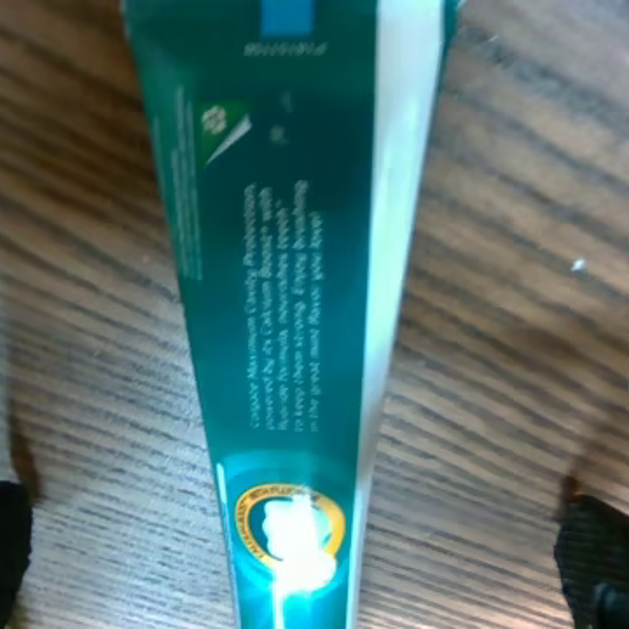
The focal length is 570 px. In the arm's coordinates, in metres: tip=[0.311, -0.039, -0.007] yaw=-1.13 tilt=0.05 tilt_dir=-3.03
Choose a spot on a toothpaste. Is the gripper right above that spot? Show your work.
Toothpaste: at (292, 81)
Where the gripper would land: (285, 516)
Offset right in the image ~ 0.002 m
Offset up in the image ~ 0.069 m
Image right, in the arm's axes = (cos(yaw), sin(yaw)) = (cos(-1.13), sin(-1.13)) = (0.427, -0.904)
Image up, in the arm's axes = (-sin(yaw), cos(yaw)) = (0.904, 0.427)
Move = offset right * image right + offset up * image up = 0.002 * (0.427, -0.904) + 0.069 * (0.904, 0.427) = (0.063, 0.028) m
Goal = tip + move = (0.311, -0.039) + (0.063, 0.028) = (0.374, -0.011) m
Length of the move = sqrt(0.063**2 + 0.028**2) = 0.069 m
Lined up (within 0.02 m)? 0.069 >= 0.02, so no
